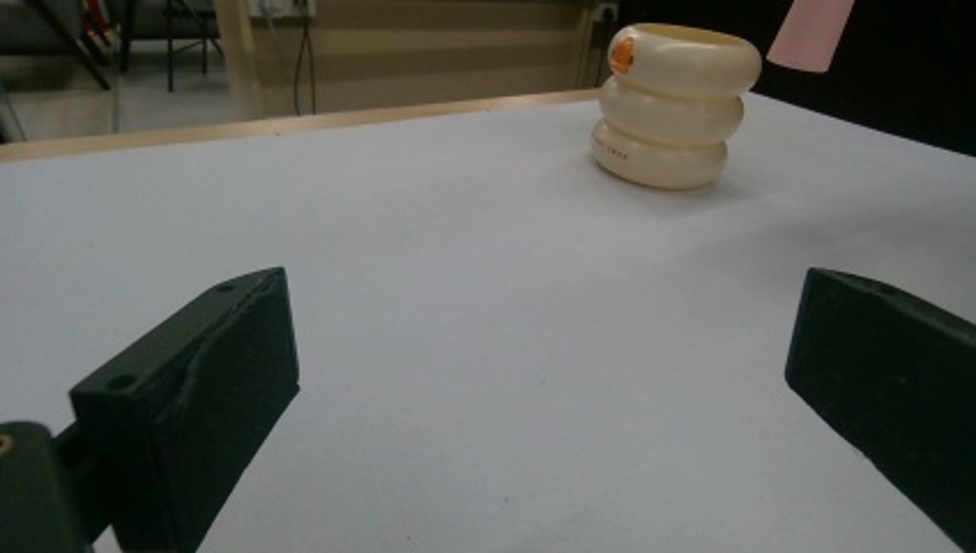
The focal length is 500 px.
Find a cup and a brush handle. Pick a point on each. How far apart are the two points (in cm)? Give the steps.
Cup: pixel (673, 104), depth ≈ 33.2 cm
Brush handle: pixel (809, 31), depth ≈ 25.8 cm
Difference across the image ≈ 4.6 cm
Depth difference = 33.2 - 25.8 = 7.4 cm
Straight-line distance = √(difference across the image² + depth difference²) = √(4.6² + 7.4²) = 8.7 cm
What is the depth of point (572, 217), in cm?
31.9
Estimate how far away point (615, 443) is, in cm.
17.8
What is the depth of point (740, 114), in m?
0.35
